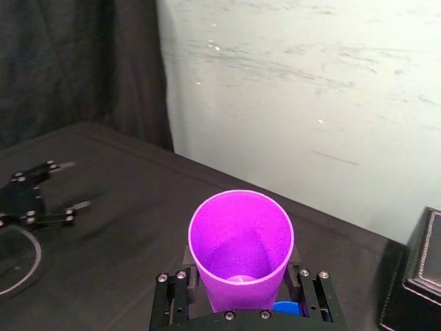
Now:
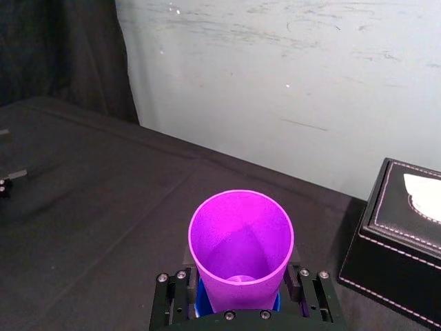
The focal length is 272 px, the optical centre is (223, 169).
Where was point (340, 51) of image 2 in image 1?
[375, 92]
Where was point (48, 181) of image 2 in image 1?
[98, 206]
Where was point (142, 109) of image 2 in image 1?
[175, 133]
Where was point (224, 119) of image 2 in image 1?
[255, 148]
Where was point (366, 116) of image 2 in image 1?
[400, 155]
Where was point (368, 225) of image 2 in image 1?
[414, 278]
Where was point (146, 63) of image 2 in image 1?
[182, 91]
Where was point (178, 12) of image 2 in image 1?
[217, 48]
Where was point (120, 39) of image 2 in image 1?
[162, 72]
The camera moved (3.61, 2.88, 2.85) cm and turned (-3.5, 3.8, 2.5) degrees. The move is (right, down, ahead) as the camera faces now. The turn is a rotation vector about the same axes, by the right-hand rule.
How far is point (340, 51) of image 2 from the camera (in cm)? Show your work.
Same point in image 1: (375, 92)
Lens distortion: small
Corrected for the turn = (375, 92) rotated by (3.5, -3.8, -2.5) degrees = (351, 71)
Disparity in y = 71 - 51 = 20 px
Pixels from centre = 71 - 169 = -98 px
Depth = (focal length * move down - pixels from centre * move ahead) / disparity = (272 * 2.88 - (-98) * 2.85) / 20 = (783.36 - (-279.3)) / 20 = 1062.66 / 20 = 53.1 cm
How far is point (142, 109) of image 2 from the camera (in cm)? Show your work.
Same point in image 1: (175, 133)
Lens distortion: small
Corrected for the turn = (175, 133) rotated by (3.5, -3.8, -2.5) degrees = (154, 118)
Disparity in x = 154 - 142 = 12 px
Pixels from centre = 154 - 223 = -69 px
Depth = (focal length * move right - pixels from centre * move ahead) / disparity = (272 * 3.61 - (-69) * 2.85) / 12 = (981.92 - (-196.65)) / 12 = 1178.57 / 12 = 98.2 cm
